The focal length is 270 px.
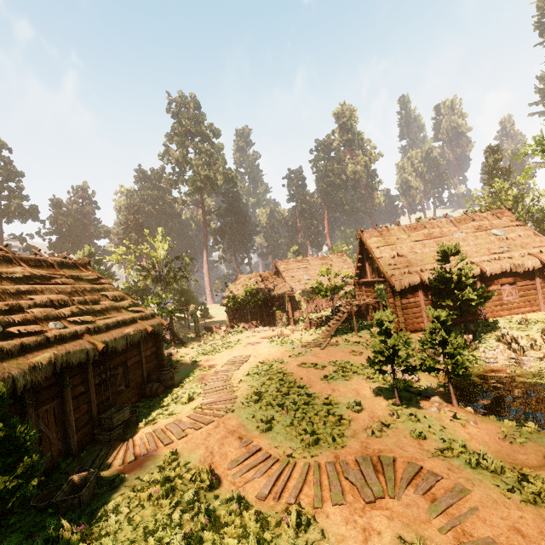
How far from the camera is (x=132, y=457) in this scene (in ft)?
27.7

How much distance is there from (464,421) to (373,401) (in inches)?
120

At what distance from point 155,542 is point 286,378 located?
28.6ft

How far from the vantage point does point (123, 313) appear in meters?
14.3

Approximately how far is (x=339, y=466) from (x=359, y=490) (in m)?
1.11

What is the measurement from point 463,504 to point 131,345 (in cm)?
1368

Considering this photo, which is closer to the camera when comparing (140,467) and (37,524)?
(37,524)

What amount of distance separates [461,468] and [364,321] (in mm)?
16648

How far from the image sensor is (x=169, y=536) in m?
5.62

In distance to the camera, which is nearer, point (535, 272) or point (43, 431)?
point (43, 431)

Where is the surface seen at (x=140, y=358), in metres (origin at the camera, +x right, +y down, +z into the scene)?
(-6.89, 4.52, 14.27)

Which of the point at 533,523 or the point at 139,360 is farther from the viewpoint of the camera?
the point at 139,360

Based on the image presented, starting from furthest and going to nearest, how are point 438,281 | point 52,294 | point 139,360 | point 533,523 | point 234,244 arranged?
point 234,244
point 438,281
point 139,360
point 52,294
point 533,523

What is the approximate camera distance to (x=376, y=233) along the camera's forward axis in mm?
22547

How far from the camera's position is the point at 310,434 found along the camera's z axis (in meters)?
8.94

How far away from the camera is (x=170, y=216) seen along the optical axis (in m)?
72.7

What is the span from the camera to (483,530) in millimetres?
5438

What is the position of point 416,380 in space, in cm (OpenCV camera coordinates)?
(671, 501, 1267)

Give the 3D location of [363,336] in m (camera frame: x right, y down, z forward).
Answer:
(6.33, 4.49, 19.03)

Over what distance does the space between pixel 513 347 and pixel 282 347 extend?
1343cm

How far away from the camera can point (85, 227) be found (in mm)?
60156

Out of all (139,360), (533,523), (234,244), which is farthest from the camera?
(234,244)

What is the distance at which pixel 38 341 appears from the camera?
28.1 ft
